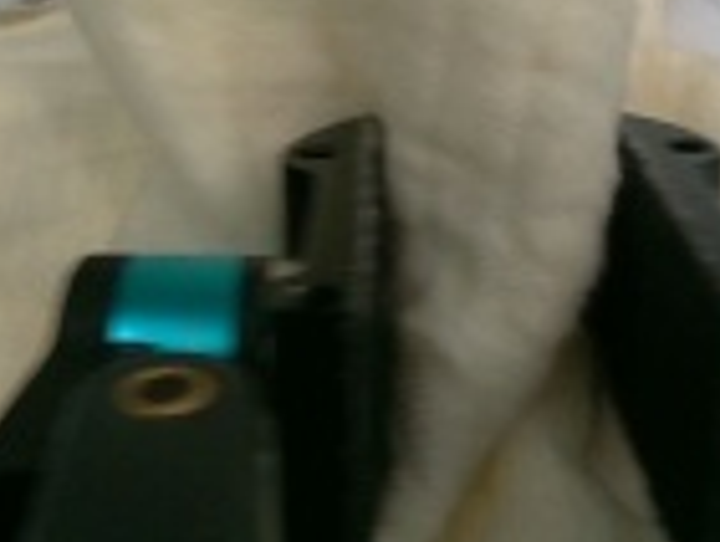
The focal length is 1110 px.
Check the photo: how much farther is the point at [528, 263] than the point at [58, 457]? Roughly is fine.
1in
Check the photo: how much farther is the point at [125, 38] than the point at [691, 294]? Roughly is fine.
1in
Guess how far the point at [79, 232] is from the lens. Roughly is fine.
5in
